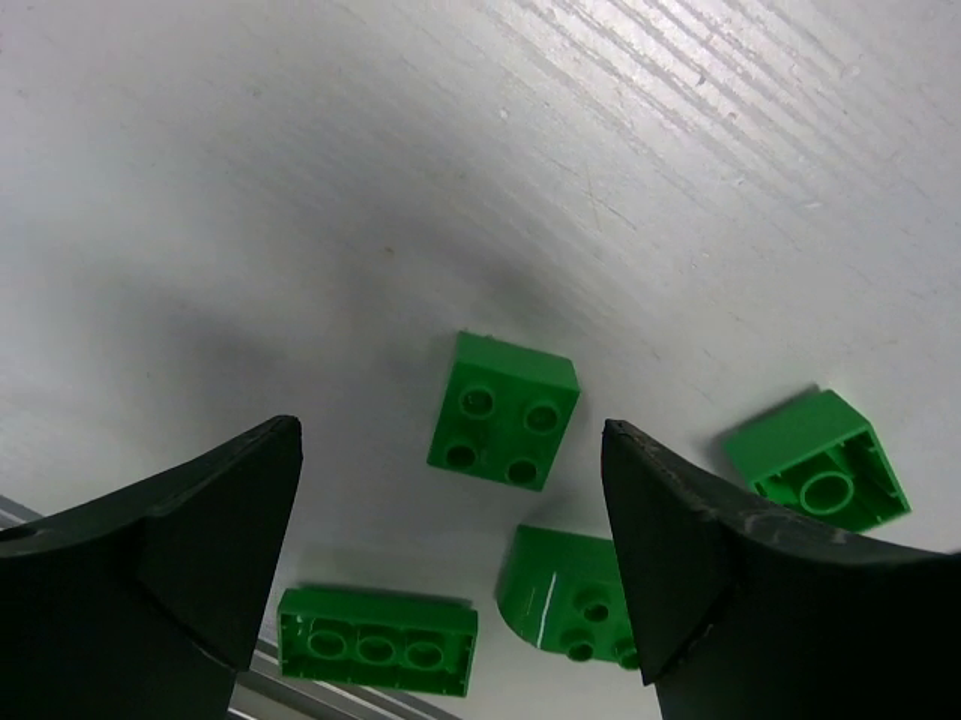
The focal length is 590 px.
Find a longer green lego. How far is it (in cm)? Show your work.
Location: (559, 591)
Edge pixels: (564, 652), (583, 536)
Size in pixels = √((583 - 564)² + (652 - 536)²) = 118 px
Actual size ≈ 3.4 cm
Distance = focal length · actual size / size in pixels = 590 · 3.4 / 118 = 17.0 cm
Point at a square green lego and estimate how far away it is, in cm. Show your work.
Location: (512, 396)
Edge pixels: (490, 478), (523, 348)
Size in pixels = √((523 - 490)² + (478 - 348)²) = 134 px
Actual size ≈ 3.5 cm
Distance = focal length · actual size / size in pixels = 590 · 3.5 / 134 = 15.4 cm
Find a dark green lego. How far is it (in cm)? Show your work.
Location: (409, 644)
Edge pixels: (277, 628), (471, 651)
Size in pixels = √((471 - 277)² + (651 - 628)²) = 195 px
Actual size ≈ 6.4 cm
Distance = focal length · actual size / size in pixels = 590 · 6.4 / 195 = 19.4 cm
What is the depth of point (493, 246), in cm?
14.7
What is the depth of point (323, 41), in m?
0.13
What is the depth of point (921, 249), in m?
0.14
